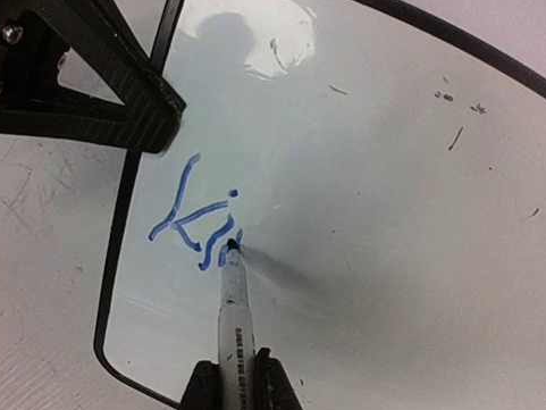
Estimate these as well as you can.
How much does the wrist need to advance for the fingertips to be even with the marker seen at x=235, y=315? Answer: The marker seen at x=235, y=315 is 1.3 centimetres ahead.
